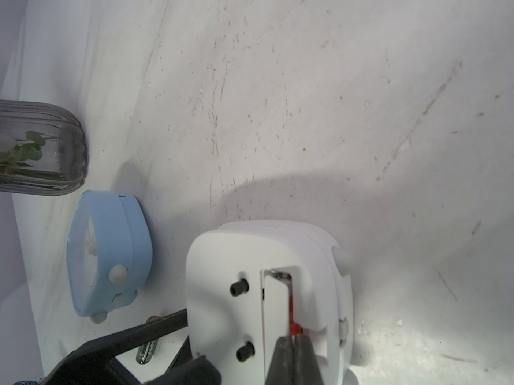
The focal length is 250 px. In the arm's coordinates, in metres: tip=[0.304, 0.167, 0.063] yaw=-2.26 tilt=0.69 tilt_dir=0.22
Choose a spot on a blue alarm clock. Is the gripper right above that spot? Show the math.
Blue alarm clock: pixel (107, 253)
Going straight down, the gripper lands at: (341, 303)
Error right in the picture: about -0.172 m
Error up in the picture: about 0.012 m
Picture right, in the arm's axes = (cos(yaw), sin(yaw)) = (cos(-2.26), sin(-2.26)) = (-0.636, -0.772)
Picture up, in the arm's axes = (-sin(yaw), cos(yaw)) = (0.772, -0.636)
Move = error right * picture right + error up * picture up = -0.172 * (-0.636, -0.772) + 0.012 * (0.772, -0.636) = (0.119, 0.125) m
Goal = tip + move = (0.304, 0.167) + (0.119, 0.125) = (0.423, 0.292) m
Length of the move = sqrt(0.119^2 + 0.125^2) = 0.173 m
Lined up (within 0.02 m)? 0.173 >= 0.02, so no
